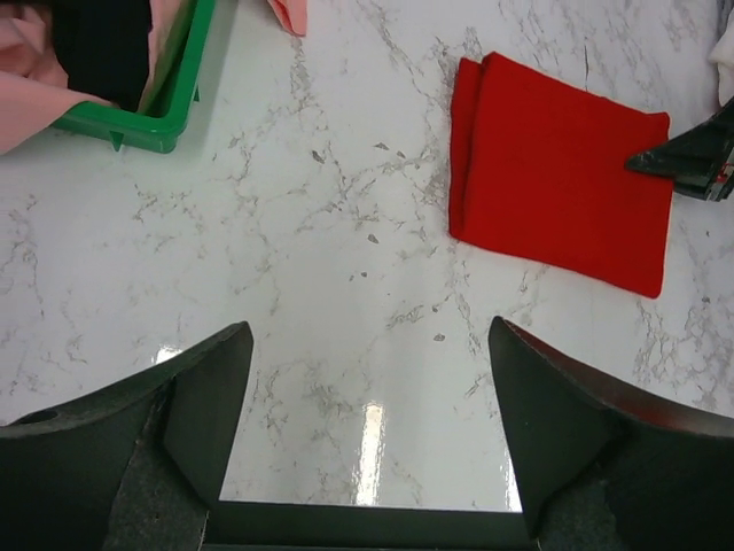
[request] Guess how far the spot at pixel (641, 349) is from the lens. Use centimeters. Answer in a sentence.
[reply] Its depth is about 46.0 centimetres.
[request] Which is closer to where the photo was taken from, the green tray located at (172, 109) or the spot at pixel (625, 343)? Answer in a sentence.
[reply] The green tray located at (172, 109) is nearer the lens.
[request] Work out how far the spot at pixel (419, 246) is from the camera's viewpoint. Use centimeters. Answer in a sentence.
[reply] It's roughly 40.8 centimetres from the lens.
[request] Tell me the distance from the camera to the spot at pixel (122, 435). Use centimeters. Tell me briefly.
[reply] Around 7.3 centimetres.
